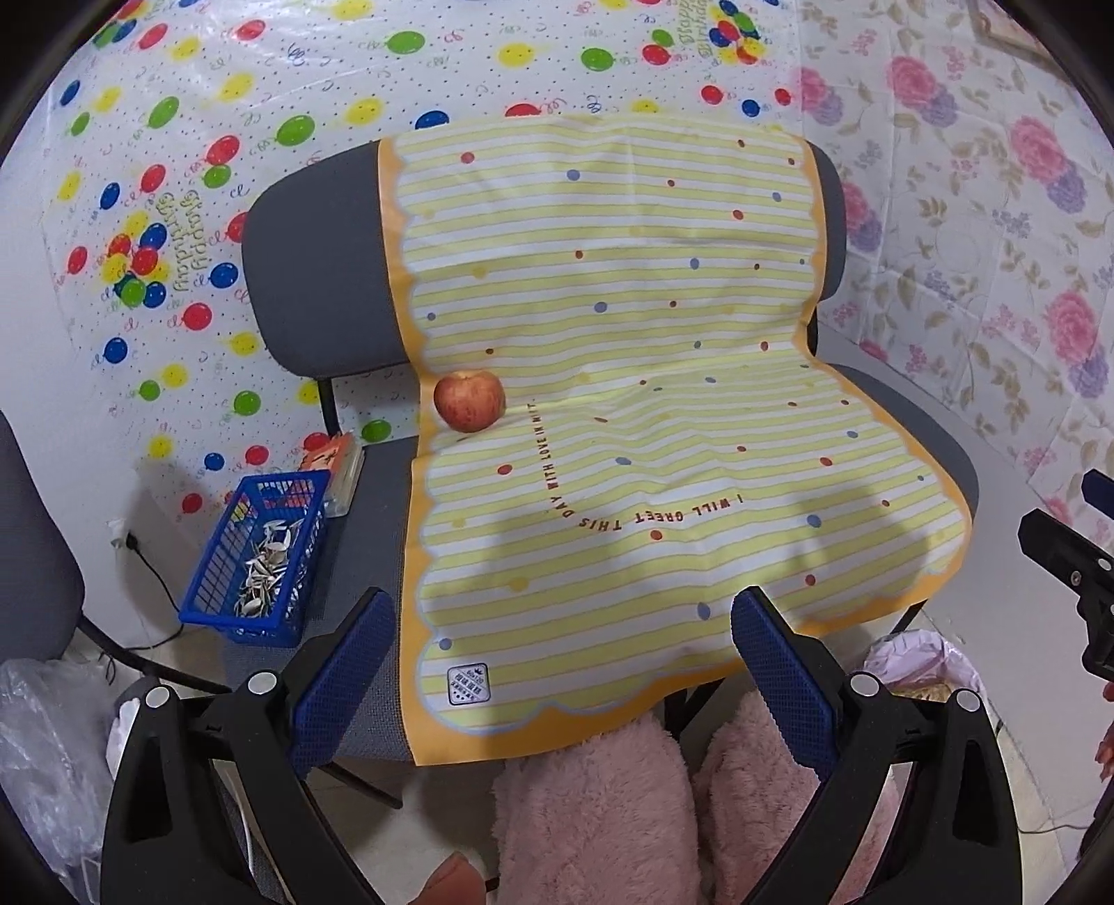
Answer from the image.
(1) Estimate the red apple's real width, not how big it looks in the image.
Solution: approximately 81 millimeters
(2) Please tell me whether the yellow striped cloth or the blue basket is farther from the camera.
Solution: the yellow striped cloth
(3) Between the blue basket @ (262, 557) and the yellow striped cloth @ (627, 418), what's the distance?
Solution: approximately 409 millimeters
